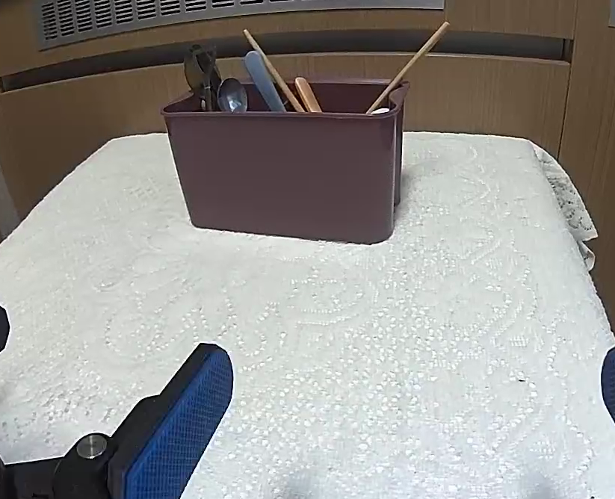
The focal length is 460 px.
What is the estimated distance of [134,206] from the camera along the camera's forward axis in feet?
1.445

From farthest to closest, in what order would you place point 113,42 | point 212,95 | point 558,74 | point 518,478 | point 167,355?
point 113,42, point 558,74, point 212,95, point 167,355, point 518,478

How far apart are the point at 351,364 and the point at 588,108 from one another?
428 millimetres

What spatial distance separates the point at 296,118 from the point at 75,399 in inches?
9.30

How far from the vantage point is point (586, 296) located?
0.886ft

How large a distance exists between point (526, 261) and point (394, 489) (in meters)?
0.199

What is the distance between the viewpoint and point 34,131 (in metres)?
0.671

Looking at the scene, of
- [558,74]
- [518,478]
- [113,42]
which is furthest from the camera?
[113,42]

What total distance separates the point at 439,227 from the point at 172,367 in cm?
22.7

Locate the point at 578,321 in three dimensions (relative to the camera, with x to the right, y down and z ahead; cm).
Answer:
(16.9, 4.9, 25.4)

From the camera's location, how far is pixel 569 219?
47.1cm

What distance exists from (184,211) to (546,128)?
0.416 m

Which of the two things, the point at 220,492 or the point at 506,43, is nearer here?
the point at 220,492

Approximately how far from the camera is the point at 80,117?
0.632 m

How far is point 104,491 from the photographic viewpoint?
0.069 meters

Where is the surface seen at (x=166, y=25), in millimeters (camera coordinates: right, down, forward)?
(-194, -275, 521)

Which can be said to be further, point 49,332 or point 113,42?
point 113,42

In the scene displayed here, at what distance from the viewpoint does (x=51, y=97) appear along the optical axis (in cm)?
62.3

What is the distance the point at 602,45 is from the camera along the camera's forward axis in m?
0.403

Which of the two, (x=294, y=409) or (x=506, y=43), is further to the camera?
(x=506, y=43)

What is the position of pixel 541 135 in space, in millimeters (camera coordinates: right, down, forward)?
(277, -137, 488)

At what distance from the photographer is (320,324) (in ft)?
0.946

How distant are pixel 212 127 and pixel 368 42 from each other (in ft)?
0.833
